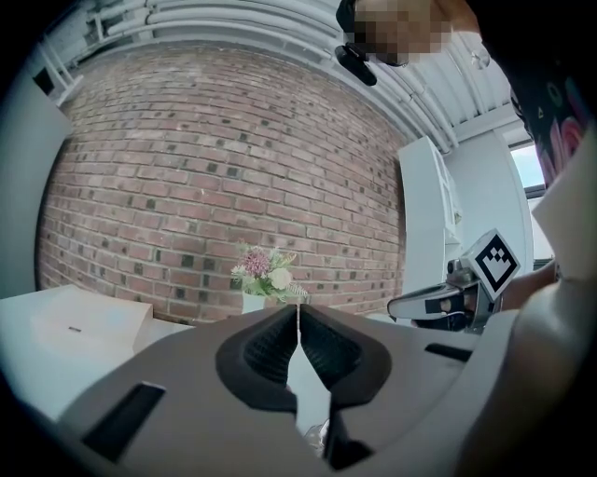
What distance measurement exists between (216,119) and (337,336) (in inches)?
31.30

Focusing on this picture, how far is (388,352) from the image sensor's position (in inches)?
1.55

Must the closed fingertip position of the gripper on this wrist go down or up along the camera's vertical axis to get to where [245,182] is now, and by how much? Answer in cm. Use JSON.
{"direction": "up", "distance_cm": 26.6}

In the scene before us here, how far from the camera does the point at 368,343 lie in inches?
1.89

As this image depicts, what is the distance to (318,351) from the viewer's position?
0.074 metres

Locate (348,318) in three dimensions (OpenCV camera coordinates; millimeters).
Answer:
(31, 49, 75)

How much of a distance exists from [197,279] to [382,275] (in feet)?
3.147

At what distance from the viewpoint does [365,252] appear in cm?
73.0

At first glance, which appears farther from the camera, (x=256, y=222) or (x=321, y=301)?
(x=321, y=301)

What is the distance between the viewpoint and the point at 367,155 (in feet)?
2.670

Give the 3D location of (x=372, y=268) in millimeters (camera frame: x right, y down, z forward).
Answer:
(435, 186, 748)

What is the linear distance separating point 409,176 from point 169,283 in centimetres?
144.2

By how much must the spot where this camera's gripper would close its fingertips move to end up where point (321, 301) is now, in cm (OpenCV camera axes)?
(10.2, 24.3, 49.7)

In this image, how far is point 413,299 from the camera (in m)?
0.154

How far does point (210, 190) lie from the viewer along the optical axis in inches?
17.97

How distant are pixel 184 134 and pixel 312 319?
2.472ft

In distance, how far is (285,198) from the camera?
569 mm

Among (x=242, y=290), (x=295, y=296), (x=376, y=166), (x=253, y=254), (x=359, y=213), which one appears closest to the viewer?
(x=253, y=254)

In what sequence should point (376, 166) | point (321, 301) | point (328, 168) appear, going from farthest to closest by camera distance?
point (376, 166) → point (328, 168) → point (321, 301)

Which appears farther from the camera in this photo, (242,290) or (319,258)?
(319,258)

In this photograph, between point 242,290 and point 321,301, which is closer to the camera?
point 242,290

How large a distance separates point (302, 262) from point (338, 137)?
748mm

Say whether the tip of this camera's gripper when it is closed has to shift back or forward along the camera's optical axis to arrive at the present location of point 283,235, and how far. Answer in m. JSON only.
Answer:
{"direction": "forward", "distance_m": 0.447}

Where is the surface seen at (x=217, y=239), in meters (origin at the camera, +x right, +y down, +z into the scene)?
(-0.281, 0.011, 0.460)

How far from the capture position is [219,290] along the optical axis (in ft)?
1.473

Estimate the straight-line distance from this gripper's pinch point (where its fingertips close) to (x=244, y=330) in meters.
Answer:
0.059

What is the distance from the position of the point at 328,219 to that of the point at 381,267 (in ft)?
1.559
